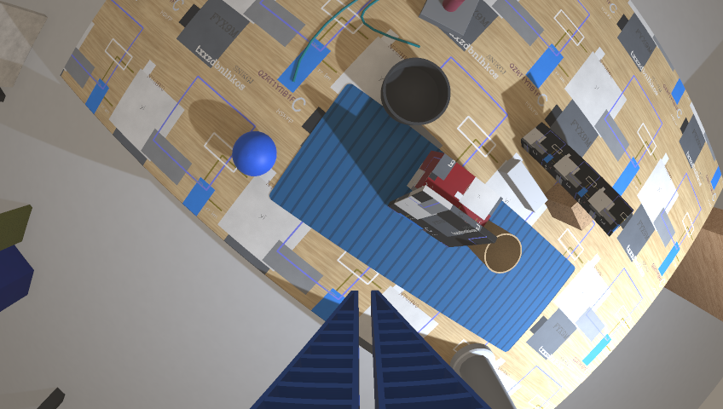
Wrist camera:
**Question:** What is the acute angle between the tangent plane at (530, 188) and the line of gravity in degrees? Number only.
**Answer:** 90

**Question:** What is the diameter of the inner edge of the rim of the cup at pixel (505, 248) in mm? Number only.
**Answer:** 57

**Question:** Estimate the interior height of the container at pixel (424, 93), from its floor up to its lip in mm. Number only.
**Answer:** 48

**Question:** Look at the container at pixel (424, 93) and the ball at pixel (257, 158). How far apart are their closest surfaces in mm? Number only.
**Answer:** 168

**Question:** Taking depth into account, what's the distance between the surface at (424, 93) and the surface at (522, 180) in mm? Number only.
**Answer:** 206

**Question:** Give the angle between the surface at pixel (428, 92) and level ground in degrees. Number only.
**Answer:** 0

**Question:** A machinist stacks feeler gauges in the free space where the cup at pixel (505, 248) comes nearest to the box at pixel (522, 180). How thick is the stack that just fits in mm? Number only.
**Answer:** 62

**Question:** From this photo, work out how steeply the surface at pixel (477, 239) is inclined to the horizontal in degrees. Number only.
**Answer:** 66

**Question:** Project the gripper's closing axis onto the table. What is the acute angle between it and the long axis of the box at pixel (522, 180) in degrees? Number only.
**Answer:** 48

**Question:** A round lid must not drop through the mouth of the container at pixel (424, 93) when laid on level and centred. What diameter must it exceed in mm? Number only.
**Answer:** 89

